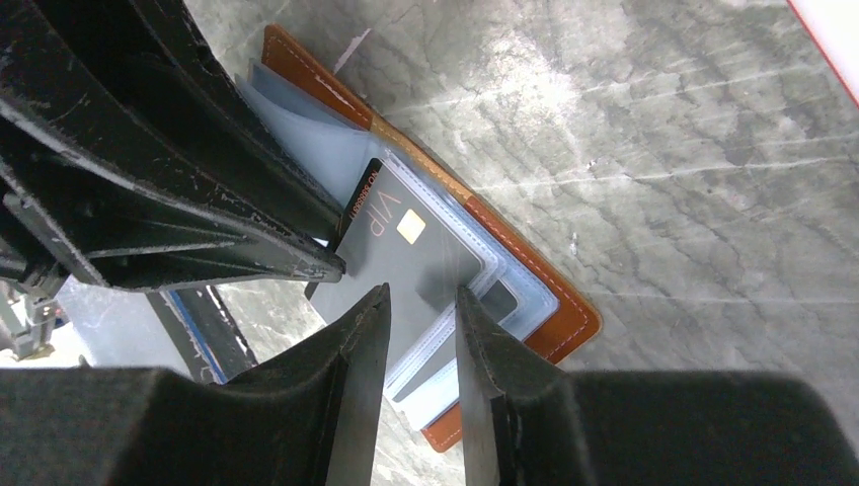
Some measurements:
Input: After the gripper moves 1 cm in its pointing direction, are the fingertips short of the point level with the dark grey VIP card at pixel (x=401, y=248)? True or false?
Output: true
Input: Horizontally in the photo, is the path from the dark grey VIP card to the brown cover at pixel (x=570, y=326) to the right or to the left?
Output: right
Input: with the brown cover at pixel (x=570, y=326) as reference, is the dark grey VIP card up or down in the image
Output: up
